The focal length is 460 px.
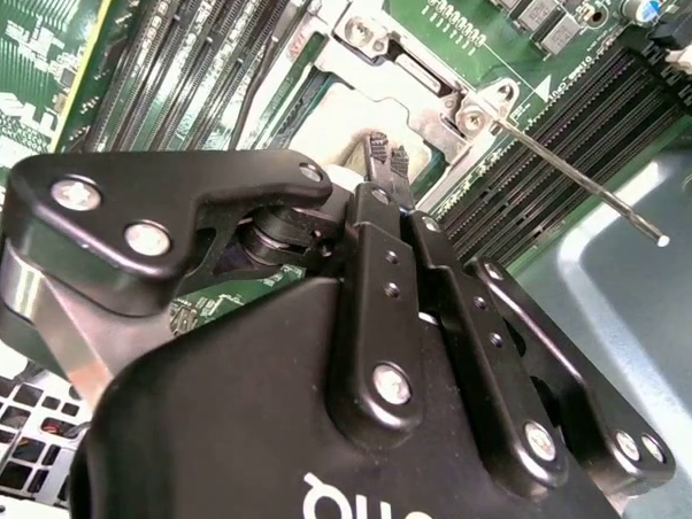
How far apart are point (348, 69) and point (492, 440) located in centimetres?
10.9

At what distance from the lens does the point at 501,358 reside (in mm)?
88

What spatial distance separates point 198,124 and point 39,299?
0.09 m

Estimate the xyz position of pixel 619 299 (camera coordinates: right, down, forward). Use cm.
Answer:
(9.5, 1.4, 15.7)

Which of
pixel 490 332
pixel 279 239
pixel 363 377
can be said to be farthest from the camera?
pixel 279 239

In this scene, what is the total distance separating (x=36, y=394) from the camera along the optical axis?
0.774 ft

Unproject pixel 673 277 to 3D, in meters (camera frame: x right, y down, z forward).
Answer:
(0.105, 0.006, 0.145)

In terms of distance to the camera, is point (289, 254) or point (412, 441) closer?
point (412, 441)

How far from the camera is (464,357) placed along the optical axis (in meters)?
0.09

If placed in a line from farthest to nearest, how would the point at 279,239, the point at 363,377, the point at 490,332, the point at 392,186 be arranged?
the point at 392,186 > the point at 279,239 > the point at 490,332 > the point at 363,377

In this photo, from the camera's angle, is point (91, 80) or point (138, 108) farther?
point (138, 108)

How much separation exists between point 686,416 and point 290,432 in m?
0.12

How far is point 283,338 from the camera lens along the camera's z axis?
2.96 inches

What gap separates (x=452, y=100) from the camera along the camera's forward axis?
0.484 ft

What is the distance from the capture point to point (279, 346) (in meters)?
0.07

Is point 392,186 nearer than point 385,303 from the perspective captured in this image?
No

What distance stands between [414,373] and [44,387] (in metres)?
0.24

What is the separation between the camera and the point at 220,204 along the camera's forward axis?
92mm

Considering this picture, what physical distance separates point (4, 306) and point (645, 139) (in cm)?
19.0

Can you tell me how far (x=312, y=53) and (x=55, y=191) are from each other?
3.67 inches

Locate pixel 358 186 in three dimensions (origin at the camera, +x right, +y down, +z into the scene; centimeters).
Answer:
(0.3, -2.1, 13.0)

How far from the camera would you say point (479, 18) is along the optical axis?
13.6 centimetres

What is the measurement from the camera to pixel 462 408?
8.2 centimetres
